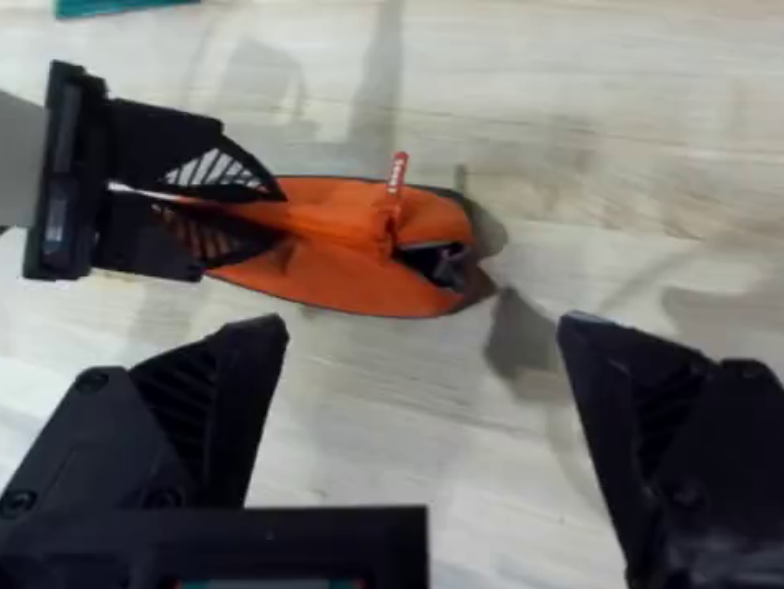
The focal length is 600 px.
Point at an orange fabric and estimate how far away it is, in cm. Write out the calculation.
Position in the image: (329, 268)
Edge pixels: (332, 309), (353, 180)
Apparent size = sqrt((353 - 332)**2 + (309 - 180)**2) = 131 px
True size ~ 8.1 cm
Distance from the camera = focal length * true size / apparent size = 600 * 8.1 / 131 = 37.1 cm
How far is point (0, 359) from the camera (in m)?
0.561
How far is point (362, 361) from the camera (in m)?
0.420
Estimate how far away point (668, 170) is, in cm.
34.6
